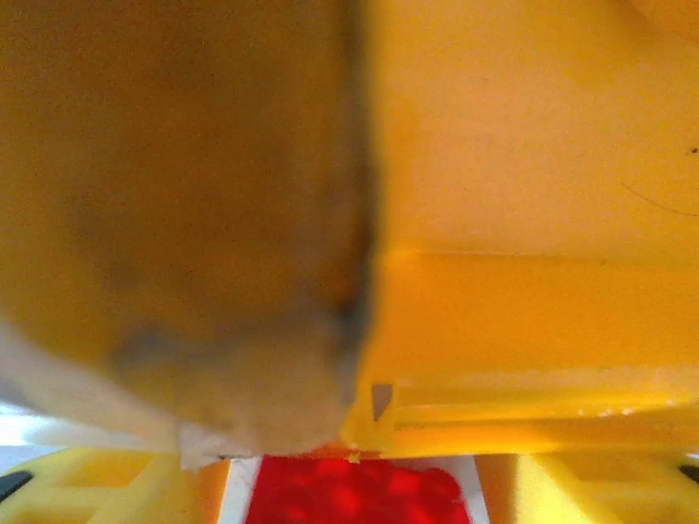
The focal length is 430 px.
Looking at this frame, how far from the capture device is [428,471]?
0.329ft

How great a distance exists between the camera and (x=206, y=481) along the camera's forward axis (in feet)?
0.25

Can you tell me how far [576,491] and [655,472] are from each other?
0.01m

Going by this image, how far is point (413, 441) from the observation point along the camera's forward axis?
6.3cm

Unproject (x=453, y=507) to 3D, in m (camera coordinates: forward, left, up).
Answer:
(0.095, -0.024, -0.054)

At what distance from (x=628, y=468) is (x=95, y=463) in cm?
8.2

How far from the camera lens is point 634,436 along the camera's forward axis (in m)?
0.07

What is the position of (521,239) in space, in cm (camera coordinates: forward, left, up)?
(7.1, -2.9, 0.4)

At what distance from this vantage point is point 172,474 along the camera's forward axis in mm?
64

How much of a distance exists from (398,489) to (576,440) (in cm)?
4.5

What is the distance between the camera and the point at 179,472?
66mm

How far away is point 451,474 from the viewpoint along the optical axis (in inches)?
3.99

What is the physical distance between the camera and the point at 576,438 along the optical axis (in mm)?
65

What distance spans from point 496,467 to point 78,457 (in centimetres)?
7.1

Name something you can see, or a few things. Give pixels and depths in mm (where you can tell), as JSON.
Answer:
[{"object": "yellow-orange bin", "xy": [524, 218]}, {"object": "red lego", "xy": [350, 491], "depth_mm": 94}]
